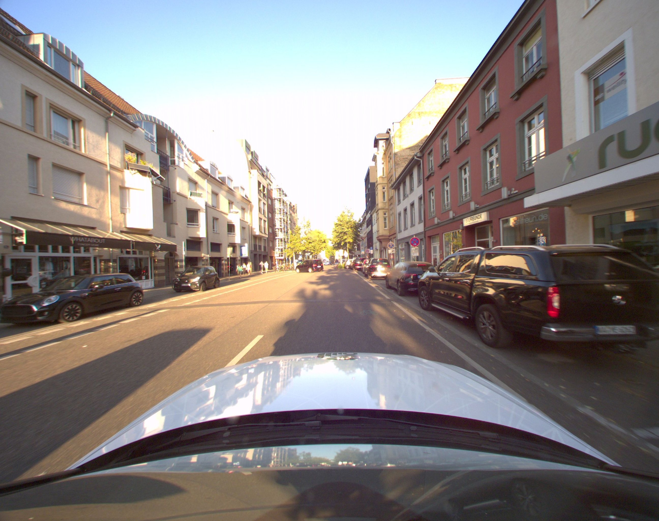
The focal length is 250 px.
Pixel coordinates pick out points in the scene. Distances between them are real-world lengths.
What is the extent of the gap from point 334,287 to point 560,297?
10742 mm

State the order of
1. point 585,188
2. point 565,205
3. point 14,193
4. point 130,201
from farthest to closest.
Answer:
point 130,201, point 14,193, point 565,205, point 585,188

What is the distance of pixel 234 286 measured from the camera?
17970 mm

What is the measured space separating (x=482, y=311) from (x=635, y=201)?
440cm

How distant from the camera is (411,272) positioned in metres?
10.0

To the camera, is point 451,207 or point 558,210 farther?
point 451,207

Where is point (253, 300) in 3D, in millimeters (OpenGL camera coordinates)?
(-3245, -1634, -9921)

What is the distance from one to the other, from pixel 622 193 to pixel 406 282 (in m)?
6.15

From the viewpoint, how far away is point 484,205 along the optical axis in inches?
444

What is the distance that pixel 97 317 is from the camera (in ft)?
27.3

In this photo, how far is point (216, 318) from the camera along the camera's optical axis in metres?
7.03

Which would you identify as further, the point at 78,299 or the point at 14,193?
the point at 14,193

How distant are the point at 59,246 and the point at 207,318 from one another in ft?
36.2

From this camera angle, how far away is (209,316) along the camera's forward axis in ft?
23.6

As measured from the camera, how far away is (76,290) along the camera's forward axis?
8.14 meters

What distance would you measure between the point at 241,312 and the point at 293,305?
1.74 m

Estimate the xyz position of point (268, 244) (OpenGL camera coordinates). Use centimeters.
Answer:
(-1227, 263, -4643)

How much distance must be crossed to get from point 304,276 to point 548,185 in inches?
745

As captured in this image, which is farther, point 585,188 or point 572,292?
point 585,188

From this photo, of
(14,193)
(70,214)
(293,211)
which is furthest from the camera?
(293,211)

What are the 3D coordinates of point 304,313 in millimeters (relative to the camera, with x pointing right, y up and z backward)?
(-851, -1546, -7142)

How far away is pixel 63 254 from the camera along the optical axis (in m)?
11.9

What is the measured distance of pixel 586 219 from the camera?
675cm
